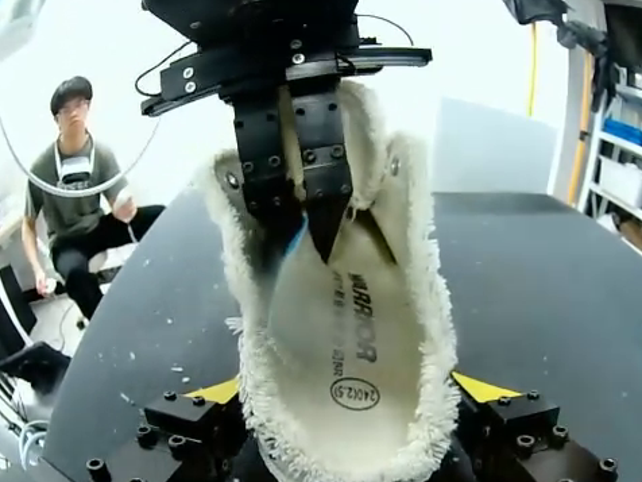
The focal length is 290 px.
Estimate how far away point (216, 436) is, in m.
0.069
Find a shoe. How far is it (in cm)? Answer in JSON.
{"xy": [348, 397], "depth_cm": 10.1}
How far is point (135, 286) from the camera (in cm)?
18.7
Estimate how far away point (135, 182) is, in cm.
117.1
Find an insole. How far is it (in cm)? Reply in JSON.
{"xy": [345, 331], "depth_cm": 11.9}
